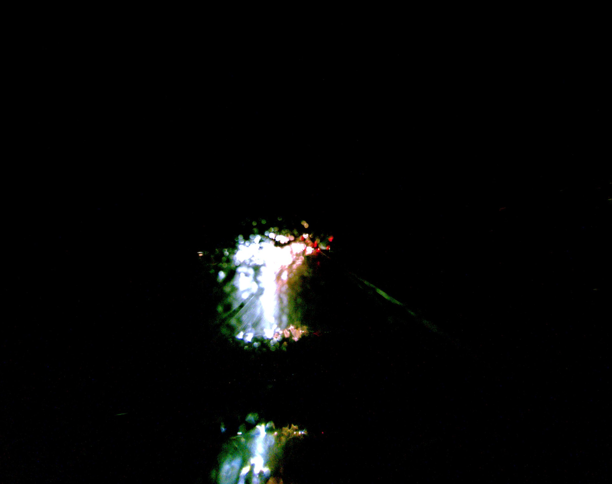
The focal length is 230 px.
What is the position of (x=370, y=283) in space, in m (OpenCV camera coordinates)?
(2.12, 1.48, 8.06)

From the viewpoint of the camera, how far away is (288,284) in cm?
821

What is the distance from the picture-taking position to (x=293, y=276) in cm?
1021

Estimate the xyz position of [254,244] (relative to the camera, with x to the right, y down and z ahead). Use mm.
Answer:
(-3854, 292, 15783)

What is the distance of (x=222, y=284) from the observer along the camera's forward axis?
8273mm

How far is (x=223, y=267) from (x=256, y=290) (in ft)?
26.9

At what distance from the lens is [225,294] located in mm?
6814

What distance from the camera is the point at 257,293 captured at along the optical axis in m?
6.86

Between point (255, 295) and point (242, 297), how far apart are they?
1.16 ft

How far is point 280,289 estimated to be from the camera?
7.44m

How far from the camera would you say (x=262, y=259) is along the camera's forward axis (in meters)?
15.8

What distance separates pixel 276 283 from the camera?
847 centimetres

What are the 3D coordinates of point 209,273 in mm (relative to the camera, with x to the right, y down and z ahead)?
(-4949, 1593, 11208)

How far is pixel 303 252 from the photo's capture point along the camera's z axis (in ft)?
74.2
